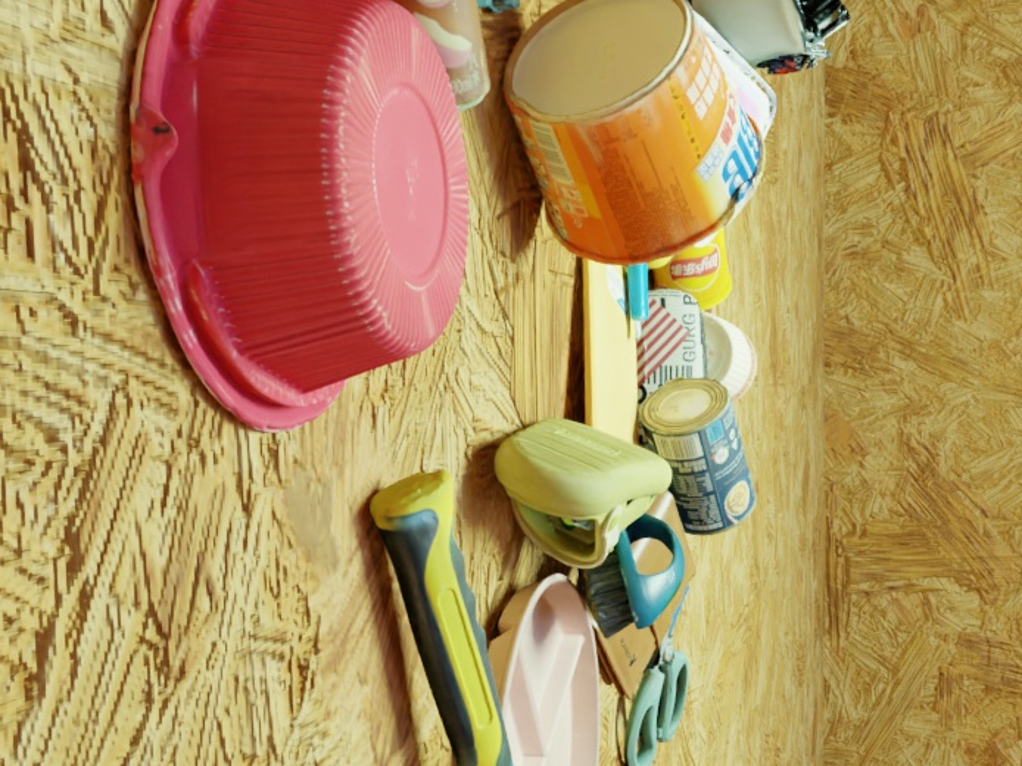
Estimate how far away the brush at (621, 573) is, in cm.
91.8
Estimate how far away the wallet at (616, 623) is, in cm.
103.1
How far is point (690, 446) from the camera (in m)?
1.065
